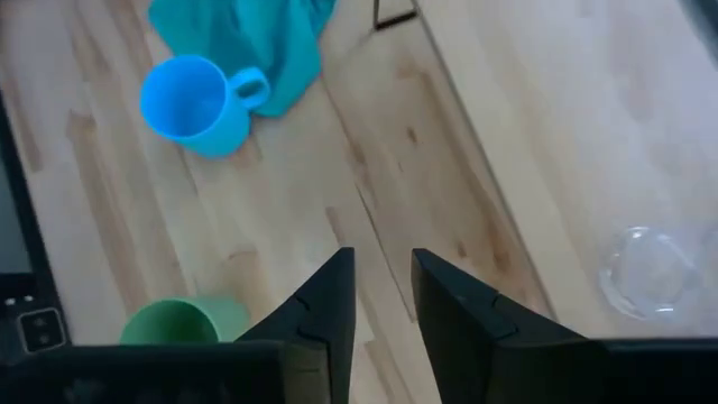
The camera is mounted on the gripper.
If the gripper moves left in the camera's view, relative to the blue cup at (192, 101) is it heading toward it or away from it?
Toward it.
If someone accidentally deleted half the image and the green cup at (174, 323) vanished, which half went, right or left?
Left.
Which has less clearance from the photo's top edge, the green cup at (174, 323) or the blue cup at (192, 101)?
The blue cup.
